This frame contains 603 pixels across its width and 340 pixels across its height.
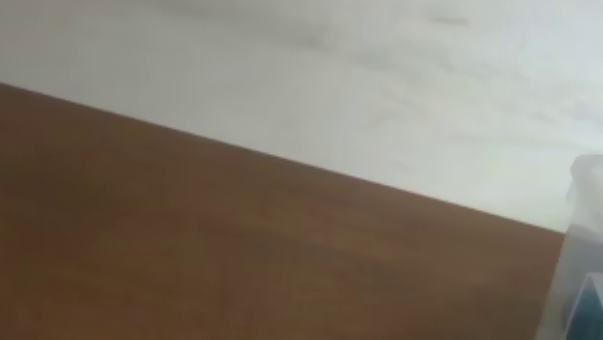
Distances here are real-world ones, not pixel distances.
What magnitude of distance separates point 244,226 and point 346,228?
0.290 feet

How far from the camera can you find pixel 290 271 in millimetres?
464

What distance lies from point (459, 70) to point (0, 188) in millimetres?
402

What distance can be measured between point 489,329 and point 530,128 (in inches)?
9.08

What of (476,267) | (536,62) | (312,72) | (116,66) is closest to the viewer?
(476,267)

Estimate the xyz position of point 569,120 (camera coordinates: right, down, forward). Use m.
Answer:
(0.249, -0.046, 0.571)

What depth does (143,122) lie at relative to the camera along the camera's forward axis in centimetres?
68.7

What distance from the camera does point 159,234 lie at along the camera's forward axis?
0.484 meters

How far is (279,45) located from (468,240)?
0.260 meters

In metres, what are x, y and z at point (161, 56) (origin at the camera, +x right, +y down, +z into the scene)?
(-0.139, -0.112, 0.667)

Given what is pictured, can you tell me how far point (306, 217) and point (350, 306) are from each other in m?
0.130

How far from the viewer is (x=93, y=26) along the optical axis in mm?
677

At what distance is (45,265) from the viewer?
426mm

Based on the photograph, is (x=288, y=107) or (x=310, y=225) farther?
(x=288, y=107)

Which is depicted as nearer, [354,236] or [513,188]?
[354,236]

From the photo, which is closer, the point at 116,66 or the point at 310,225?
the point at 310,225

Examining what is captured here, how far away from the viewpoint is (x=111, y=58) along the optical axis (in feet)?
2.242

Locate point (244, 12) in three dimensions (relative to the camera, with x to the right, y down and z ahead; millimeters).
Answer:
(-52, -148, 627)

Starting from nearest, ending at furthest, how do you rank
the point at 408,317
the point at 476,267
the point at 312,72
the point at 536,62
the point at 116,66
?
the point at 408,317
the point at 476,267
the point at 536,62
the point at 312,72
the point at 116,66

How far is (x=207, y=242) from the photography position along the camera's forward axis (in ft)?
1.591

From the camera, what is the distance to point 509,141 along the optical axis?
0.593 m

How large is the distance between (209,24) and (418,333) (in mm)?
378

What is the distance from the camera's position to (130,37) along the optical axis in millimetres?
670
